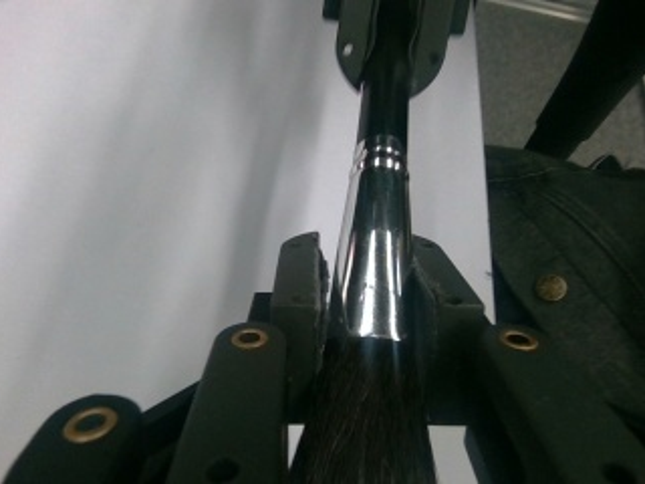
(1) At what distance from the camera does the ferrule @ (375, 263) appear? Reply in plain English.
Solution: The ferrule @ (375, 263) has a depth from the camera of 9.0 cm.
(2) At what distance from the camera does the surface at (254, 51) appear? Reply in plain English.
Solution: The surface at (254, 51) has a depth from the camera of 21.7 cm.
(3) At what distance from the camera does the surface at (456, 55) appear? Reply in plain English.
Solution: The surface at (456, 55) has a depth from the camera of 23.6 cm.
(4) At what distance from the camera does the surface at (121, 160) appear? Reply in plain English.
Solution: The surface at (121, 160) has a depth from the camera of 18.5 cm.
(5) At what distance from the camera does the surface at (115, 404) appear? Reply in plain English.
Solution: The surface at (115, 404) has a depth from the camera of 6.0 cm.
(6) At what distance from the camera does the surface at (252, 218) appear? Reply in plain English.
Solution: The surface at (252, 218) has a depth from the camera of 18.5 cm.
